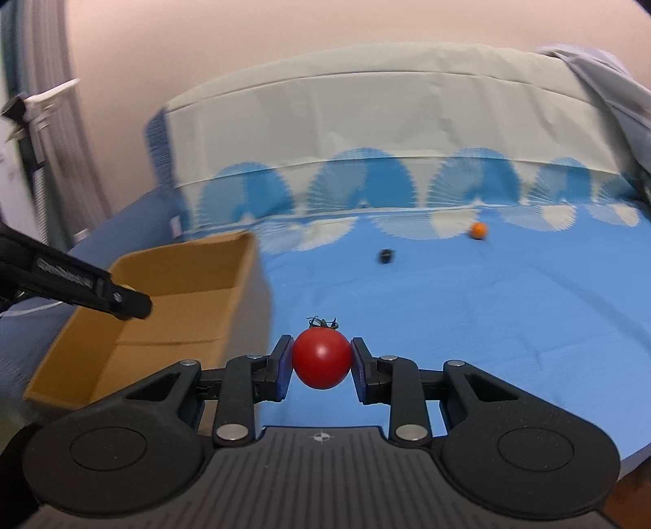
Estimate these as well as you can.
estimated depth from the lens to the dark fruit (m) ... 0.561
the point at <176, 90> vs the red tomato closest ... red tomato
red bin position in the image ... can't see any red bin
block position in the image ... can't see any block
